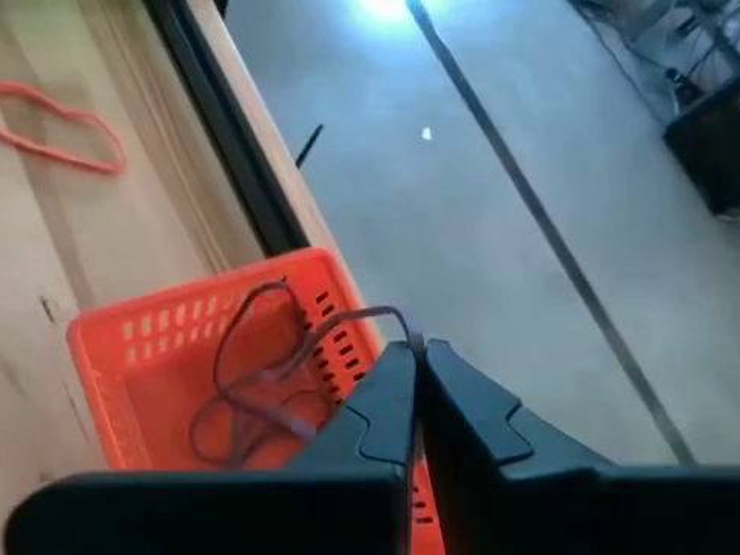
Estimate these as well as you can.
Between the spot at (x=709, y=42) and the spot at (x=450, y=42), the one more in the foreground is the spot at (x=450, y=42).
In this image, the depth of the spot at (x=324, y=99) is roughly 1.52 meters.
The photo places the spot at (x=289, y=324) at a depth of 0.26 meters.
